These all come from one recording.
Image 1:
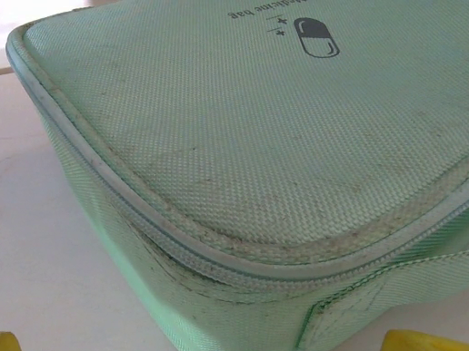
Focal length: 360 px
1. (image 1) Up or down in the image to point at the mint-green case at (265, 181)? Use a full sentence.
From the wrist cam's viewpoint, getting the tool on the mint-green case at (265, 181) means going up.
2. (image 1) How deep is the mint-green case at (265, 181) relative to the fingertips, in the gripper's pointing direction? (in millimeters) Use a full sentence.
Moving straight along its axis, the tool tip reaches the level of the mint-green case at (265, 181) after 26 millimeters.
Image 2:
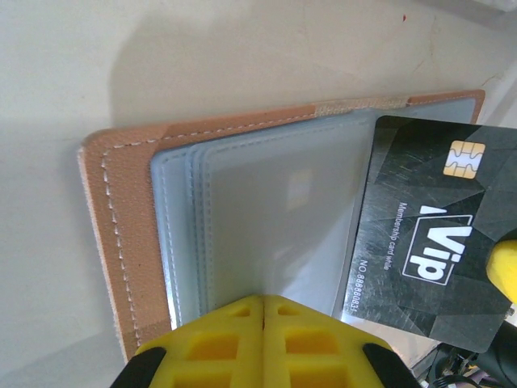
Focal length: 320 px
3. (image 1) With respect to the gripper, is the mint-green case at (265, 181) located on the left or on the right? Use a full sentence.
For alignment with the mint-green case at (265, 181), the direction of travel is right.
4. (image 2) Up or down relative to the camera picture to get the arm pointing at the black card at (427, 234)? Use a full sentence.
To point right at the black card at (427, 234), the image-frame shift for the gripper is up.
